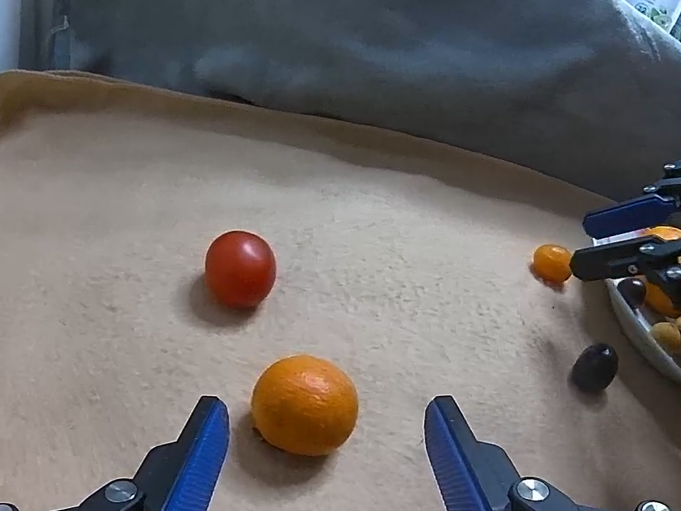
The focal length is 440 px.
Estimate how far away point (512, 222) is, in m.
0.291
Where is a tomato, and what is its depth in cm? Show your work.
Position in the image: (239, 268)
Opposite edges: (237, 312), (243, 230)
Apparent size = sqrt((243 - 237)^2 + (312 - 230)^2) = 82 px
Physical size ≈ 3.4 cm
Depth = focal length * physical size / apparent size = 440 * 3.4 / 82 = 18.2 cm
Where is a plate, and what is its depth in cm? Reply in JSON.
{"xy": [639, 332], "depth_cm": 20.7}
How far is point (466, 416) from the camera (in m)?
0.175
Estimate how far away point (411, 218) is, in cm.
26.1
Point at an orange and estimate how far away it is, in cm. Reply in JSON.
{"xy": [304, 404], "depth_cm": 13.3}
